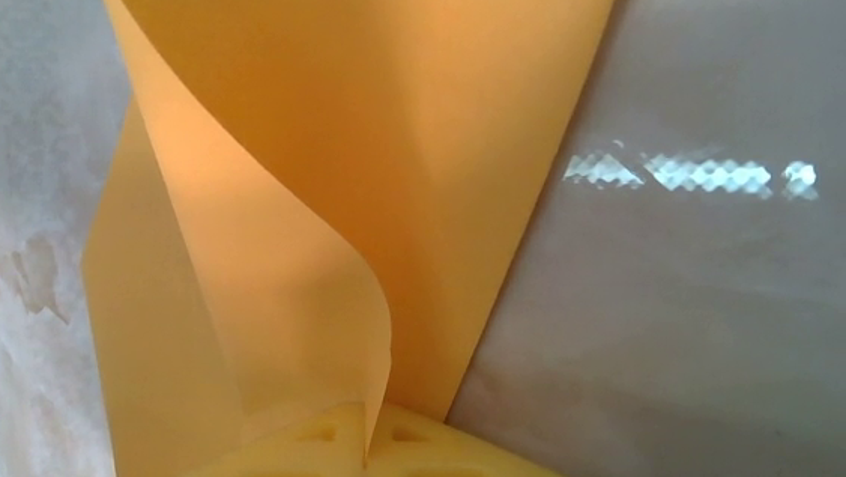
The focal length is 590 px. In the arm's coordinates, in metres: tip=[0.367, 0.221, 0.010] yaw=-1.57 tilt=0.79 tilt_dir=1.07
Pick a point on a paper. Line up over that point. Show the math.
Paper: at (335, 68)
Where the gripper would land: (373, 430)
Error right in the picture: about -0.001 m
Error up in the picture: about 0.055 m
Picture right, in the arm's axes = (cos(yaw), sin(yaw)) = (cos(-1.57), sin(-1.57)) = (0.001, -1.000)
Picture up, in the arm's axes = (-sin(yaw), cos(yaw)) = (1.000, 0.001)
Move = error right * picture right + error up * picture up = -0.001 * (0.001, -1.000) + 0.055 * (1.000, 0.001) = (0.055, 0.001) m
Goal = tip + move = (0.367, 0.221) + (0.055, 0.001) = (0.422, 0.222) m
Length of the move = sqrt(0.055^2 + 0.001^2) = 0.055 m
Already lined up (within 0.02 m)? 0.055 >= 0.02, so no
